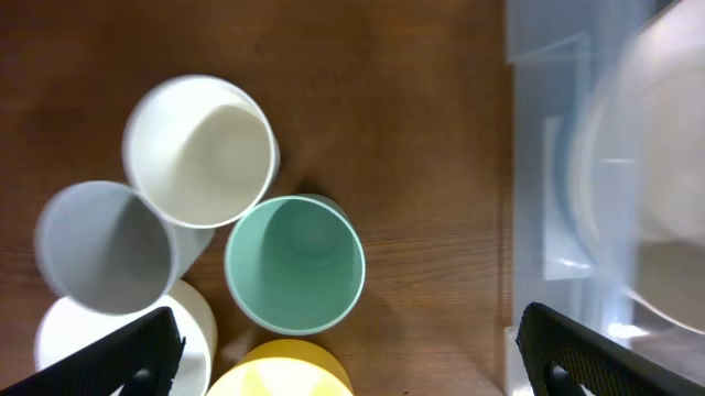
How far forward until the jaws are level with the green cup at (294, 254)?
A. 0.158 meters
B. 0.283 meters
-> A
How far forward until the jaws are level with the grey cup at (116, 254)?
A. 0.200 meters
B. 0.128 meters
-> B
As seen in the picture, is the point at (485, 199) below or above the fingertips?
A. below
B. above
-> B
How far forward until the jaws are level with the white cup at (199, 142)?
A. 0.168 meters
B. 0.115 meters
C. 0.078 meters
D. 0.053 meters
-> A
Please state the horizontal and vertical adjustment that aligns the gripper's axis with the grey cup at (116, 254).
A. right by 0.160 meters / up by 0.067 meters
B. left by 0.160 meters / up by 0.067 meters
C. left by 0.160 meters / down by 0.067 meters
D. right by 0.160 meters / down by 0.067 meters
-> C
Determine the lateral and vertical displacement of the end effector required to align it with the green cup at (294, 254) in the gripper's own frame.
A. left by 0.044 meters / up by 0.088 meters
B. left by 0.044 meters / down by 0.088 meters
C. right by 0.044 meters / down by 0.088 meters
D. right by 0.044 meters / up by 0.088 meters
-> B
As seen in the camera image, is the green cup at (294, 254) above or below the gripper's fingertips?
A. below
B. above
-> B
